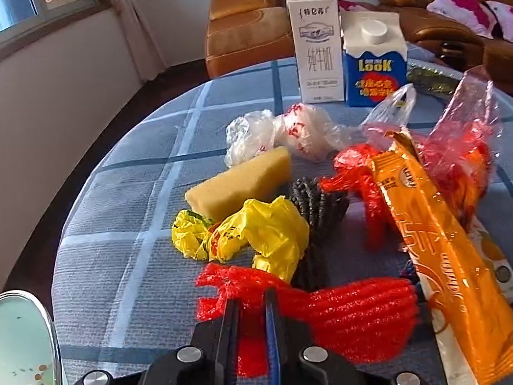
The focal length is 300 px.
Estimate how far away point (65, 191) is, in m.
1.41
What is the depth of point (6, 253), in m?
1.00
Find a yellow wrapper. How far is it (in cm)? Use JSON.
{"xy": [275, 230], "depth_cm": 14.6}
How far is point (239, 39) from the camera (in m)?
0.97
